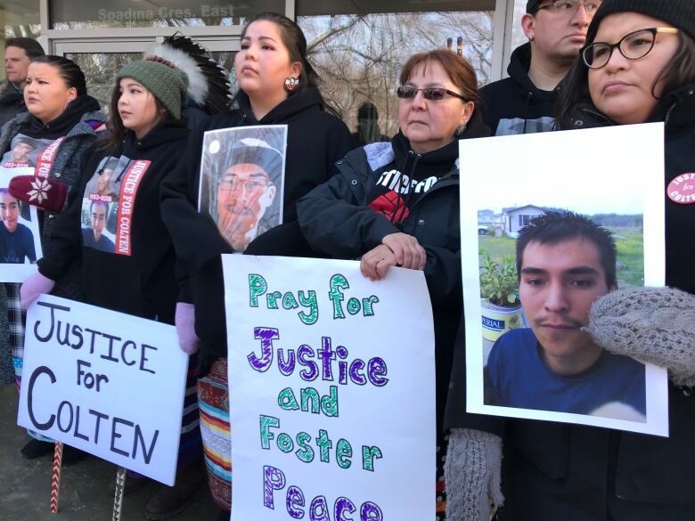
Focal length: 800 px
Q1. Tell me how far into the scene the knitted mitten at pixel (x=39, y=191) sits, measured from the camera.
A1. Approx. 217.5 centimeters.

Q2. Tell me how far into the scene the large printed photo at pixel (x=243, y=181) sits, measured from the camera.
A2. Approx. 176.2 centimeters.

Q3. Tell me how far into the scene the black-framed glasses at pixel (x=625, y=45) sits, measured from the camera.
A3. Approx. 122.4 centimeters.

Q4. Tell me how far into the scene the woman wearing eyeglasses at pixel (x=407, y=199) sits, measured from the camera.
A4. Approx. 152.5 centimeters.

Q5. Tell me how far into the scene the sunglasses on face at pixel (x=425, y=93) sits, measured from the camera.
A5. Approx. 151.9 centimeters.

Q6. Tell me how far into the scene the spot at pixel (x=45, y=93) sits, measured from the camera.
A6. Approx. 234.7 centimeters.

